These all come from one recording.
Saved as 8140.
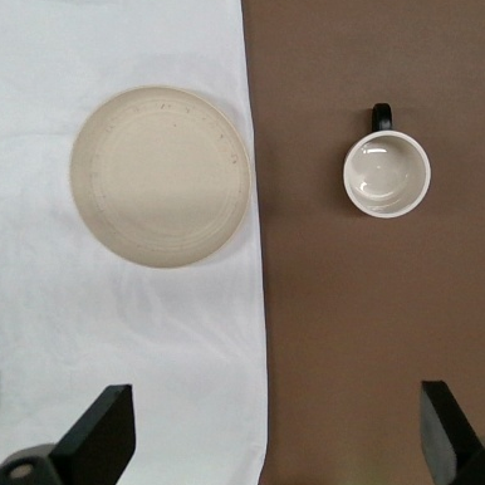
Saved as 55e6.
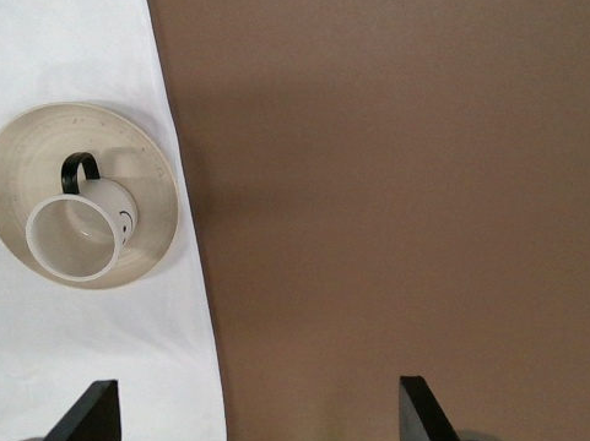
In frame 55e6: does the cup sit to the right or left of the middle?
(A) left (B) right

A

